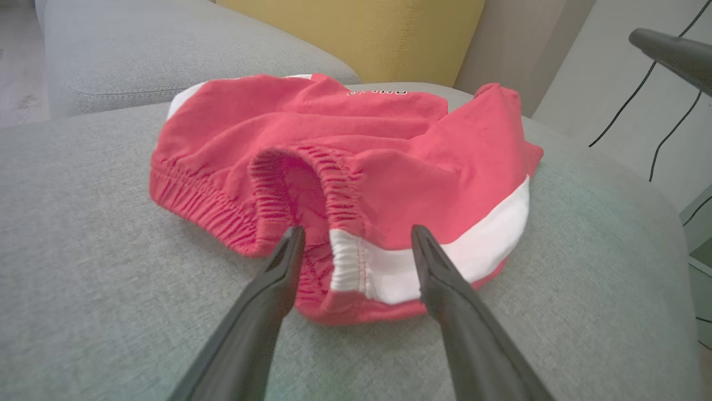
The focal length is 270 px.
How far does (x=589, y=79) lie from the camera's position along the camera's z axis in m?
0.789

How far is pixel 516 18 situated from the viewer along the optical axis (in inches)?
26.43

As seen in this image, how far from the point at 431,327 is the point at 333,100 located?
7.31 inches

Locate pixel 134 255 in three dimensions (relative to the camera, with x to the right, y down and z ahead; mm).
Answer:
(-98, 19, 117)

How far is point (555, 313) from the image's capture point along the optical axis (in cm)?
14.6

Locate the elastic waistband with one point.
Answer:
(334, 245)

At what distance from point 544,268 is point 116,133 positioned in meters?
0.310

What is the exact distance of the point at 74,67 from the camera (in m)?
0.372

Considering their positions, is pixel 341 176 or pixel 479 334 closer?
pixel 479 334

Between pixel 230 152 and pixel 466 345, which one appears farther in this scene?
pixel 230 152

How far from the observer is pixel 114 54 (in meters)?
0.394

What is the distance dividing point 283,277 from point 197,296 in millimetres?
53

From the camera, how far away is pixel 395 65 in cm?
63.9

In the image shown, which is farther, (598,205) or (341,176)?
(598,205)

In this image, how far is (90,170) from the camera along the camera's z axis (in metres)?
0.154

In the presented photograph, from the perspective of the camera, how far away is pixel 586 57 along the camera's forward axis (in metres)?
0.775

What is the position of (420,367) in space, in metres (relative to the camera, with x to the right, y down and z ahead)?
(0.026, 0.062, 0.109)

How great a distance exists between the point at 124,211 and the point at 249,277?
77 mm
